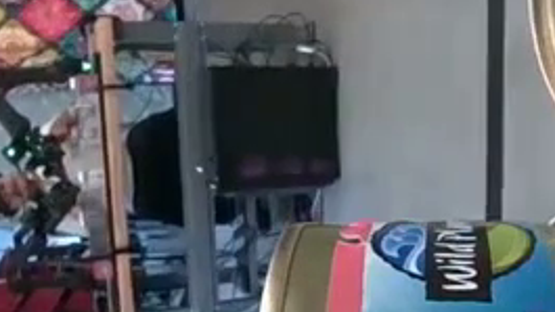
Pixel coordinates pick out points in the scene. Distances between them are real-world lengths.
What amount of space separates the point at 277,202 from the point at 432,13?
4.368 feet

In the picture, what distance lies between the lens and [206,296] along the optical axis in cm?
293.2

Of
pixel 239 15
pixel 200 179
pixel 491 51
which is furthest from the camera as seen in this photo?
pixel 239 15

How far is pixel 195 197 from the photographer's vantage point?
2800 millimetres

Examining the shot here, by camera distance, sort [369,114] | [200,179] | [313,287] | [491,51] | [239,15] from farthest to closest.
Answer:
[239,15]
[200,179]
[369,114]
[491,51]
[313,287]

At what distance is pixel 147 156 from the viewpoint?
2.96 metres

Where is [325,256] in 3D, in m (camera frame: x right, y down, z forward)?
(0.007, 0.014, 0.096)

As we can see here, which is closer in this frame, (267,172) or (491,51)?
(491,51)

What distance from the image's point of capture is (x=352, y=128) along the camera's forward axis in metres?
2.54

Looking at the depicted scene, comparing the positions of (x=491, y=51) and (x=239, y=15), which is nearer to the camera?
(x=491, y=51)

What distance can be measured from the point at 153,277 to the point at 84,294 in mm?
427

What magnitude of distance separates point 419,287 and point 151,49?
9.619 feet

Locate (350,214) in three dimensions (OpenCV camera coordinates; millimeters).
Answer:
(285, 227, 2597)

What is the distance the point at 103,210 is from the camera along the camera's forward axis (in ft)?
9.72

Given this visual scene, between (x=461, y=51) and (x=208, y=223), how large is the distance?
4.564ft

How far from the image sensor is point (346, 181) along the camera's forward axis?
2.61 meters

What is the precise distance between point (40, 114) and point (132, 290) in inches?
45.97

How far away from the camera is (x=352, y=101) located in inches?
99.80

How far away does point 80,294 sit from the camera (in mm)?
3272

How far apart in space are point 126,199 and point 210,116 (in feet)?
1.71

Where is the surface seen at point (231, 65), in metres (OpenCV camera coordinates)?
(-0.163, -0.329, 2.635)

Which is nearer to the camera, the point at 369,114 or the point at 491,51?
the point at 491,51

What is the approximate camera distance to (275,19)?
126.59 inches
